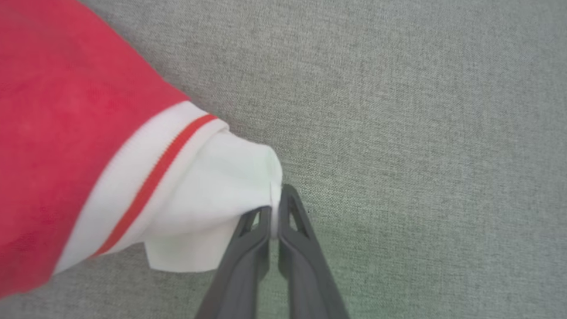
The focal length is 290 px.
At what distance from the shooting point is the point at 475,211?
144 millimetres

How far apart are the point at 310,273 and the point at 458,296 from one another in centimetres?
10.5

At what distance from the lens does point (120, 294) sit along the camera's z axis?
11.2 centimetres

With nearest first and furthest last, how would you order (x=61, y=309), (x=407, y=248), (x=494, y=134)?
(x=61, y=309)
(x=407, y=248)
(x=494, y=134)

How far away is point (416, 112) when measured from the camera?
149 mm

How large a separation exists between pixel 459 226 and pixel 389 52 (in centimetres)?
9.4

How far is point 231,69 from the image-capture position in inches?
5.32

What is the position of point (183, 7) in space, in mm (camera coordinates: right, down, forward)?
(-50, -76, 138)

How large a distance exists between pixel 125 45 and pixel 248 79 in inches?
2.13

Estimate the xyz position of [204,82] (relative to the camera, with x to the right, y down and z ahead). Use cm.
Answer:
(-3.7, -3.6, 13.1)

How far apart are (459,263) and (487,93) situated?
0.307 ft

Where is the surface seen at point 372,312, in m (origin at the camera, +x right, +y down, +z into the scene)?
(0.037, 0.065, 0.127)

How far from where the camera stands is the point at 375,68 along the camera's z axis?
151 millimetres

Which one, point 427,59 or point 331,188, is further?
point 427,59

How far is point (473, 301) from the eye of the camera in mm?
135

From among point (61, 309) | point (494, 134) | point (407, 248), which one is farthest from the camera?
point (494, 134)

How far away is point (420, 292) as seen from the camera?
5.19 inches

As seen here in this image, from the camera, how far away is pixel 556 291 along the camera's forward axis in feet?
0.47

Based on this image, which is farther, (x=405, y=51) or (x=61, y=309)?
(x=405, y=51)

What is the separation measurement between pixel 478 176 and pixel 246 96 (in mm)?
121

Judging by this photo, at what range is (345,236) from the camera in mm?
130

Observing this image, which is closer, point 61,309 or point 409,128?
point 61,309

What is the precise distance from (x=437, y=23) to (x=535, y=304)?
0.15 metres
